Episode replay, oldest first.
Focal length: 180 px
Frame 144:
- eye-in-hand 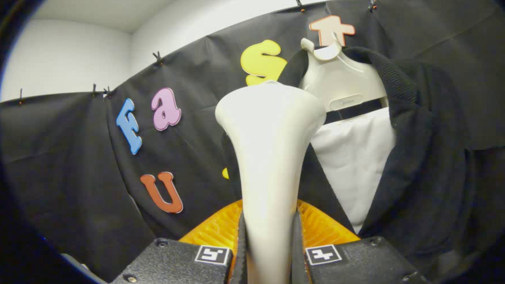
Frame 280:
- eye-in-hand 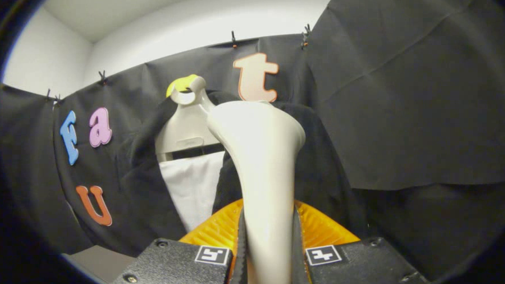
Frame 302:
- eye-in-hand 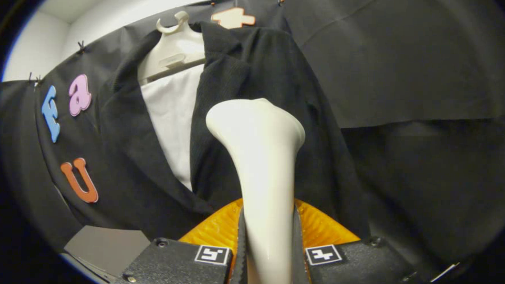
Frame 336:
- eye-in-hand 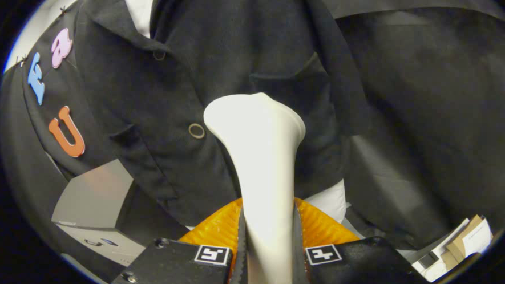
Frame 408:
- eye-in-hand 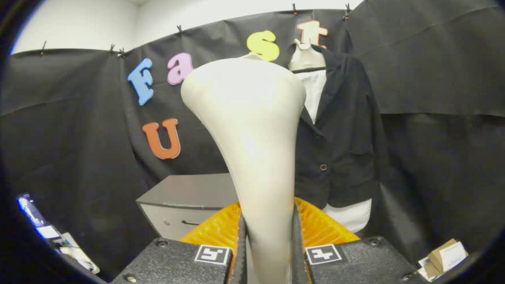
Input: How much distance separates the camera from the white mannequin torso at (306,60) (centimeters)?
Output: 54.4 centimetres
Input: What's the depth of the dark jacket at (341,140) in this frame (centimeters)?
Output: 53.5 centimetres
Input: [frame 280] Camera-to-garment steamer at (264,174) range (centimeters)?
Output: 11.8 centimetres
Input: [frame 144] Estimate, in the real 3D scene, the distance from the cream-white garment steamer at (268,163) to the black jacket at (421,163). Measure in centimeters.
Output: 19.6 centimetres
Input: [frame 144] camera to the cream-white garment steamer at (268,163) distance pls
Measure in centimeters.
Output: 12.1 centimetres
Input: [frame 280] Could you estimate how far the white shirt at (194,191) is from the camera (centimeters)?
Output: 23.7 centimetres
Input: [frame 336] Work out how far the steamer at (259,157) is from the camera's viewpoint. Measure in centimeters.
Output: 12.8 centimetres
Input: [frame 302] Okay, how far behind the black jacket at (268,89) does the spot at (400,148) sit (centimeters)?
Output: 17.1 centimetres
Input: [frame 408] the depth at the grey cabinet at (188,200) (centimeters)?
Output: 62.7 centimetres
